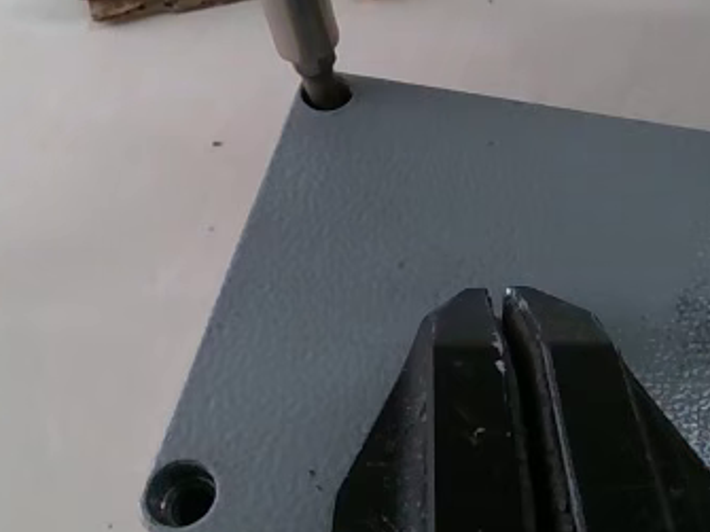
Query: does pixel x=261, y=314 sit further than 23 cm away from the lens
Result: No.
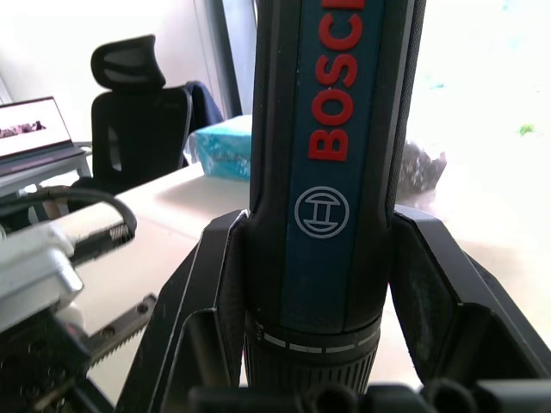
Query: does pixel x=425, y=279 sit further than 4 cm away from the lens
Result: Yes.
